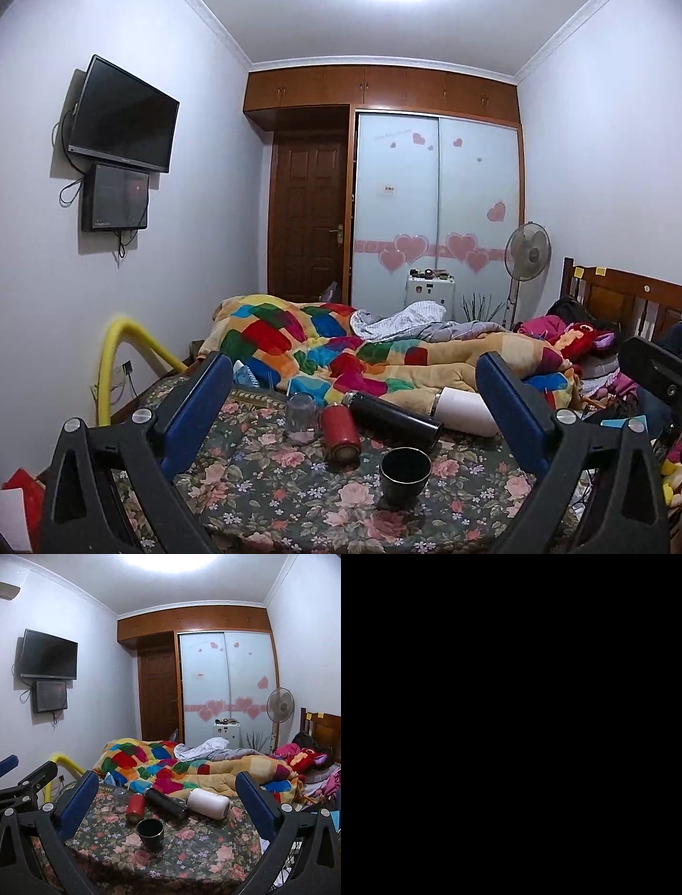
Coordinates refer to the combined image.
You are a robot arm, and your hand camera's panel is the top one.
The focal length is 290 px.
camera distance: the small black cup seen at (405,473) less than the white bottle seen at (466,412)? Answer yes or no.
yes
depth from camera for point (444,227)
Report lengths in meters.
2.235m
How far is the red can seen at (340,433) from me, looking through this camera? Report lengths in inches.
17.1in
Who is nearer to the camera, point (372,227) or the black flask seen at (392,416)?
the black flask seen at (392,416)
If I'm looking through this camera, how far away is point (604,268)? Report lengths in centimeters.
106.4cm
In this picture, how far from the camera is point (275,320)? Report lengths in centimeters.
105.2cm
